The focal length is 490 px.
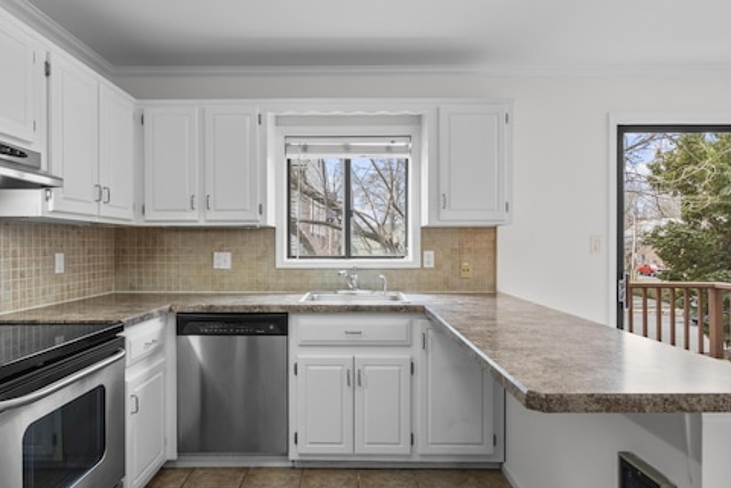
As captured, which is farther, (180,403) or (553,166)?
(553,166)

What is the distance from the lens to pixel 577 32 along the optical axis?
2.90 m

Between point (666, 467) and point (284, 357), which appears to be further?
point (284, 357)

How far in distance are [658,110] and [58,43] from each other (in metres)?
3.80

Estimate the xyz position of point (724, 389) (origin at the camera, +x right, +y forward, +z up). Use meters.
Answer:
(0.77, 1.07, -0.31)

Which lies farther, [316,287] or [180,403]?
[316,287]

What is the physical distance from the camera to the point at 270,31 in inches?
109

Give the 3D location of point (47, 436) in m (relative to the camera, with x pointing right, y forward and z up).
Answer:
(-1.04, 1.54, -0.63)

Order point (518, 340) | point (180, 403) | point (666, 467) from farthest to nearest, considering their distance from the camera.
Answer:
1. point (180, 403)
2. point (518, 340)
3. point (666, 467)

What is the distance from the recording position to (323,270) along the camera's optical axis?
131 inches

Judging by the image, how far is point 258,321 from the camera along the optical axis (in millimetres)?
2655

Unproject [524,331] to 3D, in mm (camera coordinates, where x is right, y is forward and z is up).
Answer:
(563, 1750, -312)

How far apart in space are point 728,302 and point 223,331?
3.46 m

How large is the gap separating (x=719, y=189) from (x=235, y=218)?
3.34 m

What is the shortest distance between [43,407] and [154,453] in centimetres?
109

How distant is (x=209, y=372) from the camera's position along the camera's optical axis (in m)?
2.63

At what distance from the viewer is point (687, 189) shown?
138 inches

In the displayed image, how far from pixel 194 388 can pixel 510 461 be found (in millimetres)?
1738

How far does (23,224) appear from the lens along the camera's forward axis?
2.38m

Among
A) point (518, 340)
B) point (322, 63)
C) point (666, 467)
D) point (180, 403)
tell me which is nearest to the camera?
point (666, 467)

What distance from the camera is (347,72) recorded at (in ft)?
10.8

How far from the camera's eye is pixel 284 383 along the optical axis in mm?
2659

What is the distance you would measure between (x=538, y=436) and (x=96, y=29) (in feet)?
10.3
